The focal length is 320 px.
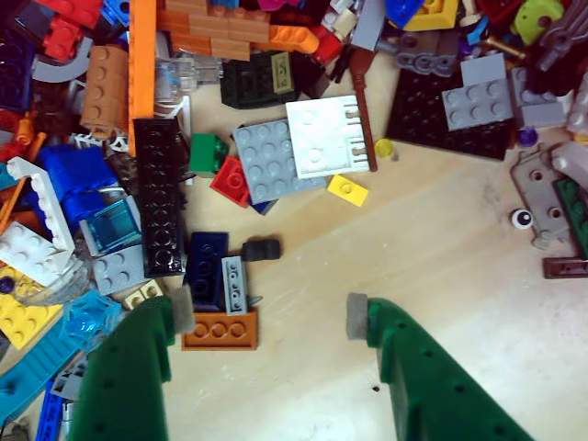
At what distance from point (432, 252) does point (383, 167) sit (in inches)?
2.12

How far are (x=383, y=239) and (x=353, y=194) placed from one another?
30 mm

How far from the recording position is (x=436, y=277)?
17.5cm

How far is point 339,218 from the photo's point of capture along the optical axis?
18.1cm

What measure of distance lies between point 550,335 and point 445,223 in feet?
0.26

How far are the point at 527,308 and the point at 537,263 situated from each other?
2.5 centimetres

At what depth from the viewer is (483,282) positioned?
0.566 feet

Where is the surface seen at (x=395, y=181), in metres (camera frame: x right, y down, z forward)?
(0.058, -0.024, 0.178)

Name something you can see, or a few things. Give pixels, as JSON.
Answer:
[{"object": "orange plate", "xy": [219, 332]}]

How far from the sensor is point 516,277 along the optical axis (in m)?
0.17

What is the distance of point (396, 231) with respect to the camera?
0.18 meters

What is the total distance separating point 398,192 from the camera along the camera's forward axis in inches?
7.00

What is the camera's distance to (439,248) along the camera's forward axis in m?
0.17

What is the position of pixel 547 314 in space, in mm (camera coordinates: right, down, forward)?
(135, 47, 168)

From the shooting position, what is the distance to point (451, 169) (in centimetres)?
17.5
